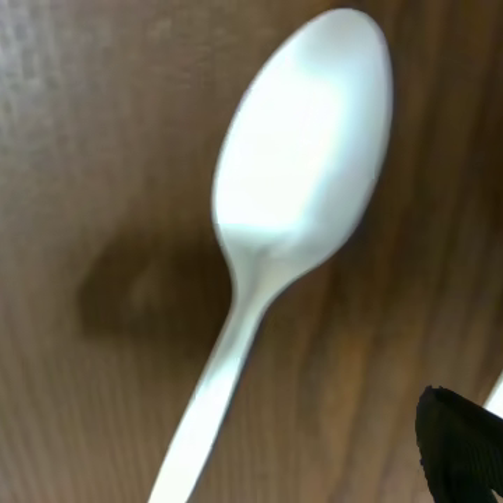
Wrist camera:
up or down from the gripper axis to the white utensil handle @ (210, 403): down
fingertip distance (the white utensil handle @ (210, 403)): 40 mm
